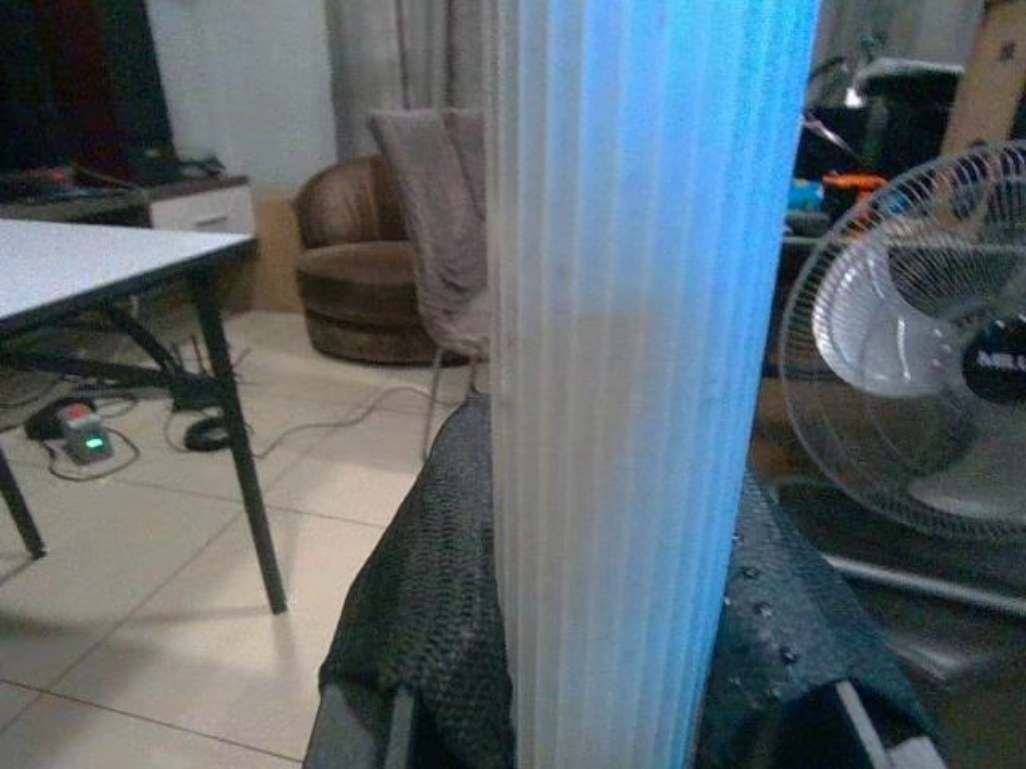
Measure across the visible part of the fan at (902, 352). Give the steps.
Physical size ≈ 42.5 cm
Edge pixels: (902, 177), (902, 521)
Size in pixels = 521 - 177 = 344 px
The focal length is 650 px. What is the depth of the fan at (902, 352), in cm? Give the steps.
Distance from the camera = focal length * physical size / size in pixels = 650 * 42.5 / 344 = 80.3 cm
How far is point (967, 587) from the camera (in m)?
0.788
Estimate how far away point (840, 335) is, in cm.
77.4
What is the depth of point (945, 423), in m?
0.771
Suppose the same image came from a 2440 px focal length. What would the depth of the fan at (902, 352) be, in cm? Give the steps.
Distance from the camera = focal length * physical size / size in pixels = 2440 * 42.5 / 344 = 301.5 cm
